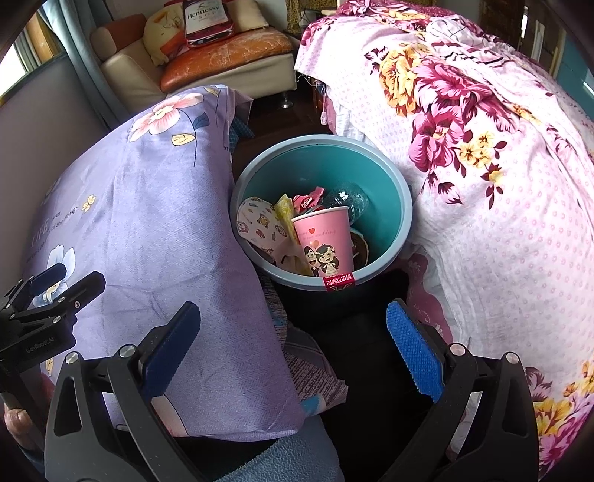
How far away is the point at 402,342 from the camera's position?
85 mm

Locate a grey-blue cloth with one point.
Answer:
[297,456]

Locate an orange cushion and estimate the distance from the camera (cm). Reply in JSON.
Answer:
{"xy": [226, 55], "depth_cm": 74.8}

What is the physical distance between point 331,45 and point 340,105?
0.512 feet

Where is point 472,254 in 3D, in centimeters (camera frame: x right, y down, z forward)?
(22.5, 2.0, 22.3)

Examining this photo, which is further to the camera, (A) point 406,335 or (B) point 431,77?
(B) point 431,77

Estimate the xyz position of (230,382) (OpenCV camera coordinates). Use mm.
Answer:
(-49, 112, 148)

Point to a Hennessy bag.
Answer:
(206, 20)

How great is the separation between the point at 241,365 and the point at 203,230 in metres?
0.13

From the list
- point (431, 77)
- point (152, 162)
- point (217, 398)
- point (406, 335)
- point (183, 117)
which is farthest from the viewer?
point (183, 117)

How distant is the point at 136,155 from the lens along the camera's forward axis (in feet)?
0.95

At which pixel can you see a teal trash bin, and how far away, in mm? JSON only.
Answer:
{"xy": [393, 193], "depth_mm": 297}

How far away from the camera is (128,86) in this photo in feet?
2.10

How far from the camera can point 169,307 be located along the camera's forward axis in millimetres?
180

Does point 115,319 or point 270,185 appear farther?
point 270,185

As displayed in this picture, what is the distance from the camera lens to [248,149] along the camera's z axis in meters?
1.01

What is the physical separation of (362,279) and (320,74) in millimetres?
515

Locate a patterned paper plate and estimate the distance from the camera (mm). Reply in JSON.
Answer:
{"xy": [260, 225], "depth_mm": 298}

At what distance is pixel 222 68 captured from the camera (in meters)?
0.76

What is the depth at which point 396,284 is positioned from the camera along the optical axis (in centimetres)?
47.8

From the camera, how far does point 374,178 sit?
332 millimetres

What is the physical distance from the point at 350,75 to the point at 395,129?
160 mm

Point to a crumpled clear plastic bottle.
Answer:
(347, 197)
